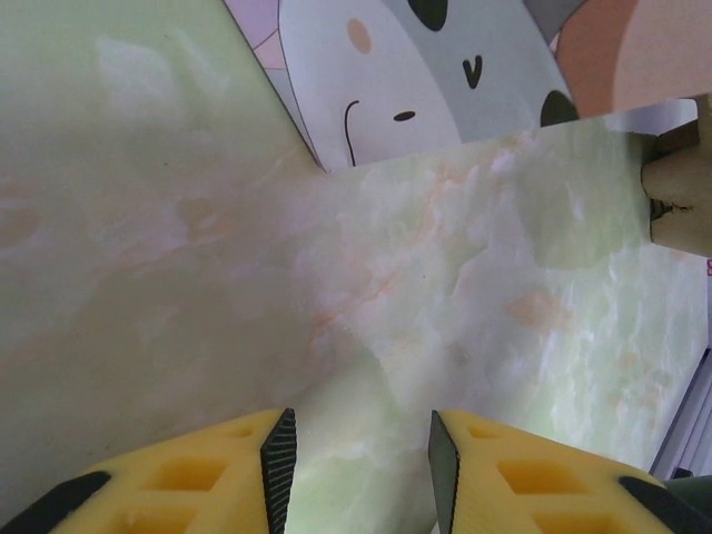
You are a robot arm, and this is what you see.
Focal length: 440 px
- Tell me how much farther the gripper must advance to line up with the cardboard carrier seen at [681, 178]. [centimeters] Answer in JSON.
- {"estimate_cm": 19.1}
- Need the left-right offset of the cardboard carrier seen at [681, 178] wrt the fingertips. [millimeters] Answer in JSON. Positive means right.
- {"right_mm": 193}
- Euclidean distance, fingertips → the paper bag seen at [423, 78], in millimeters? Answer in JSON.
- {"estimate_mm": 66}
